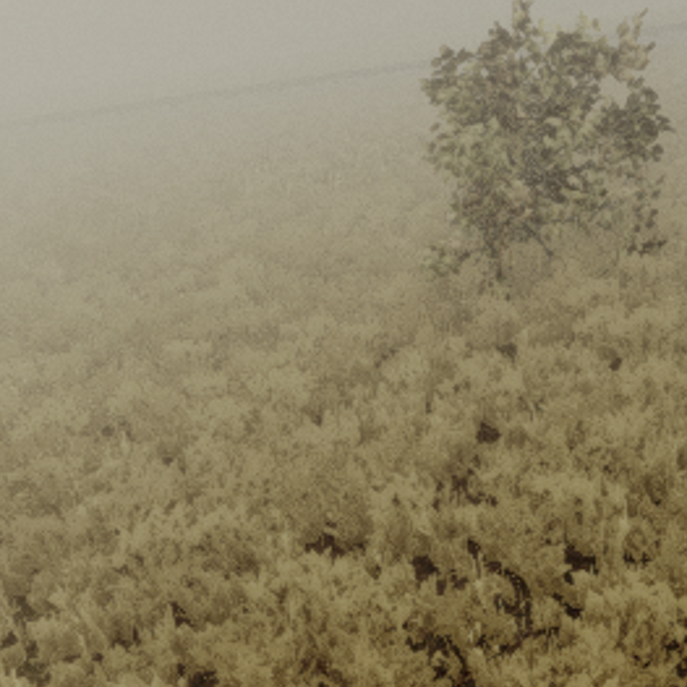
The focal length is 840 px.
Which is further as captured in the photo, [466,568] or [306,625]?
[466,568]

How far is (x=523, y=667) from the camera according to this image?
4.46 m

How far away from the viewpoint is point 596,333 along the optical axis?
816 cm

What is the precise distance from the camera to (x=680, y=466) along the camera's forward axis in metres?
6.31

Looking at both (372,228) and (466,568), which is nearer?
(466,568)

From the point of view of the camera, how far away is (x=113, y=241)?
14.0 metres

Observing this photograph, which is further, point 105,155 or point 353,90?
point 353,90

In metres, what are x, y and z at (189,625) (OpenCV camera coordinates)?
(-1.02, 1.90, 5.84)

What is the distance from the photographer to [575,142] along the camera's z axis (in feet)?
29.4

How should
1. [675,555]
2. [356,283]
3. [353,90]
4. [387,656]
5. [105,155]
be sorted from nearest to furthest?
[387,656], [675,555], [356,283], [105,155], [353,90]

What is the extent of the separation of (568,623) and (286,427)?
138 inches

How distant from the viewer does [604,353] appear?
8252 mm

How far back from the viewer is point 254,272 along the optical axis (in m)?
11.6

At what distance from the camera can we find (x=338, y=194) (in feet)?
49.6

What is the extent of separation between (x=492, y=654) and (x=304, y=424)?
332 centimetres

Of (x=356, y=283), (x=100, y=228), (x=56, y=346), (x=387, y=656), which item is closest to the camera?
(x=387, y=656)

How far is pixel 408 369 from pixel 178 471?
2.33m

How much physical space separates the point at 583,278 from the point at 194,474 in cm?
489

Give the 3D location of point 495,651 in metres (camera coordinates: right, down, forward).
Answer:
(0.89, 1.76, 4.78)
